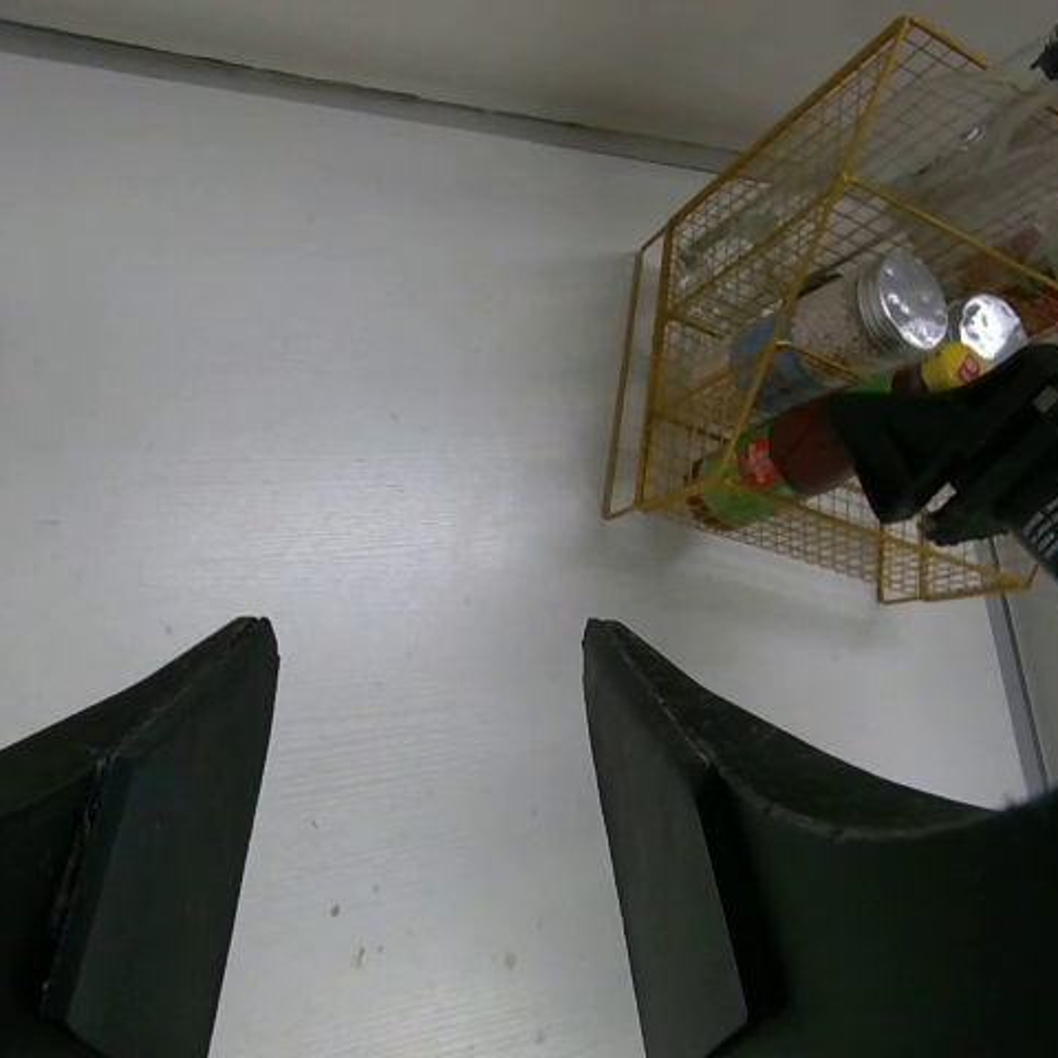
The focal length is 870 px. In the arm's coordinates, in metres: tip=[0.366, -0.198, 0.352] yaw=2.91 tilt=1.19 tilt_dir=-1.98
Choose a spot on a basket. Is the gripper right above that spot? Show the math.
Basket: at (688, 417)
Going straight down, the gripper lands at: (198, 731)
Error right in the picture ~ 0.283 m
Error up in the picture ~ 0.196 m
Picture right, in the arm's axes = (cos(yaw), sin(yaw)) = (cos(2.91), sin(2.91)) = (-0.973, 0.230)
Picture up, in the arm's axes = (-sin(yaw), cos(yaw)) = (-0.230, -0.973)
Move = error right * picture right + error up * picture up = 0.283 * (-0.973, 0.230) + 0.196 * (-0.230, -0.973) = (-0.320, -0.126) m
Target = tip + move = (0.366, -0.198) + (-0.320, -0.126) = (0.046, -0.324) m
Distance to move = sqrt((-0.320)**2 + (-0.126)**2) = 0.344 m
Lined up (within 0.02 m)? 0.344 >= 0.02, so no
